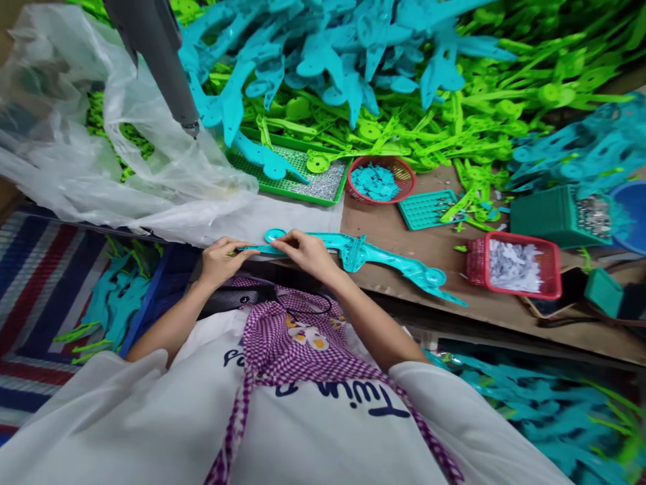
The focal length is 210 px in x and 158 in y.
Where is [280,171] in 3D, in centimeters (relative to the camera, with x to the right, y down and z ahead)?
(-8.0, -17.5, 38.6)

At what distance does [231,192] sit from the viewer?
358 mm

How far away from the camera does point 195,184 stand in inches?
11.27

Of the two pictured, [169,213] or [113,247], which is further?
[113,247]

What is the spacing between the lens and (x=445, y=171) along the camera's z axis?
1.846 feet

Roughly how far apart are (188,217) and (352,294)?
0.29 metres

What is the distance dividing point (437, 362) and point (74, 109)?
115.6 cm

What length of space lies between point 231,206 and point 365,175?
304 mm

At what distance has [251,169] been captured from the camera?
41.4 centimetres

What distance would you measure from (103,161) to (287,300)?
0.47 metres

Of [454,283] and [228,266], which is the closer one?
[228,266]

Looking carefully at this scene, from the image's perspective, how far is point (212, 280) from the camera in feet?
1.08

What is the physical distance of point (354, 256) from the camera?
0.44 meters

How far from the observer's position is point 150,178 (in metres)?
0.24

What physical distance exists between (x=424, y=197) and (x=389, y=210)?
3.39 inches

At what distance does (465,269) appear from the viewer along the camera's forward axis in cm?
53.1

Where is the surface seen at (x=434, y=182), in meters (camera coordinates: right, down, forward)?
(0.233, -0.175, 0.546)

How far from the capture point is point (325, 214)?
1.464 ft

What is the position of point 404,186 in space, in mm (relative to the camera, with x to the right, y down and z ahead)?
(162, -155, 506)

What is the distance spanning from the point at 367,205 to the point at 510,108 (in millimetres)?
376

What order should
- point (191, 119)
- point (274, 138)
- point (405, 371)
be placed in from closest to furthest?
point (191, 119) → point (405, 371) → point (274, 138)

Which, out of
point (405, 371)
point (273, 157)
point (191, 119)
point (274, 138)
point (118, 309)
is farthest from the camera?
point (118, 309)

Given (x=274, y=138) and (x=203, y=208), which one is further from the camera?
(x=274, y=138)
